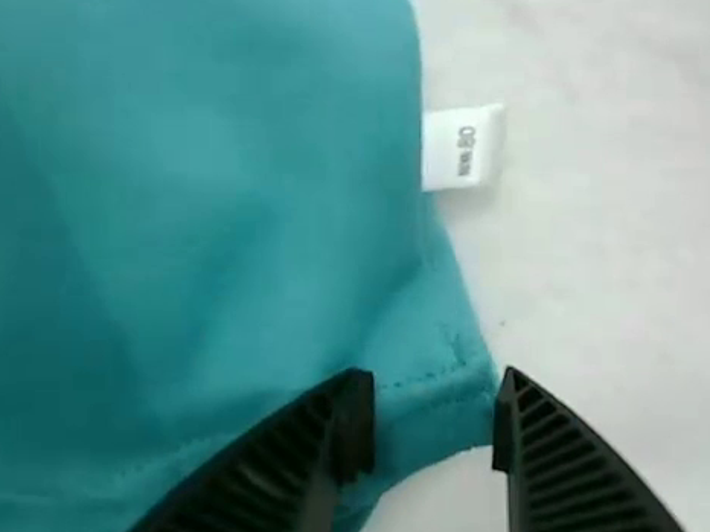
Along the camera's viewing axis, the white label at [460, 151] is 4.9 in out.
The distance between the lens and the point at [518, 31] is 4.7 in.
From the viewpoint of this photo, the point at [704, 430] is 5.4 in away.
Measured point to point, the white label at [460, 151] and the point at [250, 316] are 2.0 in apart.
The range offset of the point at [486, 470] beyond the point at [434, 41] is 1.0 in.
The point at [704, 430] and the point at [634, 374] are 0.8 in apart.
